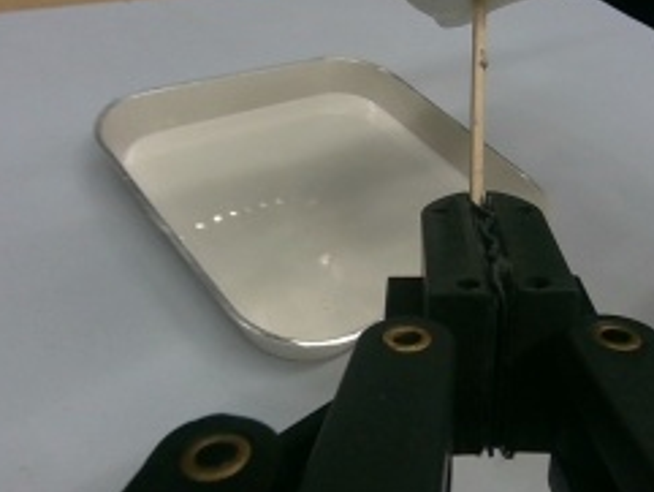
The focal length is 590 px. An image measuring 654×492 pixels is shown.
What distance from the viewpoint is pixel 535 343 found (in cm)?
7.6

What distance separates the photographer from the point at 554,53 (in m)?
0.410

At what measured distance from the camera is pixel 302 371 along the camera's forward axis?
0.197 metres

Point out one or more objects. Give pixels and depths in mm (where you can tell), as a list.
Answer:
- thin wooden skewer (478, 96)
- metal tray (253, 191): 252 mm

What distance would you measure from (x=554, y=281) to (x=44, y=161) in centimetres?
22.8

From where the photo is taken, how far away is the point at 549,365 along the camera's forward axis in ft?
0.250

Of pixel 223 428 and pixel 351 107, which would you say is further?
pixel 351 107

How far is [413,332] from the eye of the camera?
2.89 inches

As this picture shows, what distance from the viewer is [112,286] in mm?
212

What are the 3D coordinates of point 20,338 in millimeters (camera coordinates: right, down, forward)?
(-91, 28, 194)

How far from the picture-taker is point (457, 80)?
0.355 m

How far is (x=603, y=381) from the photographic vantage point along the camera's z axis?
0.062 m

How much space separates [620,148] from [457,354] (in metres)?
0.304

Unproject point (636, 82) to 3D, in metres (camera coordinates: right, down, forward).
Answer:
(0.227, -0.120, 0.398)

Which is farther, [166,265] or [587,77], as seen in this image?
[587,77]

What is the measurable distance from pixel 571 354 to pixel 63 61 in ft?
0.988

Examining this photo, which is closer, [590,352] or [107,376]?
[590,352]

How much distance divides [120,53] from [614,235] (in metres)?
0.267
